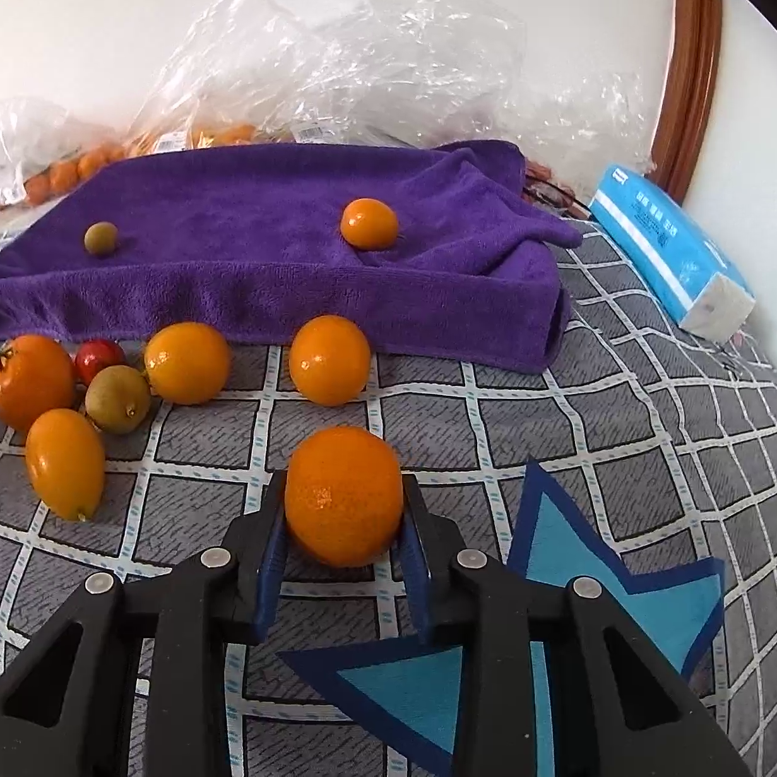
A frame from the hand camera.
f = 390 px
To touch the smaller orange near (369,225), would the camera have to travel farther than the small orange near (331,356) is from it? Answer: Yes
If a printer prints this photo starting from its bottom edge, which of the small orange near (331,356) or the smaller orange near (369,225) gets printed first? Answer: The small orange
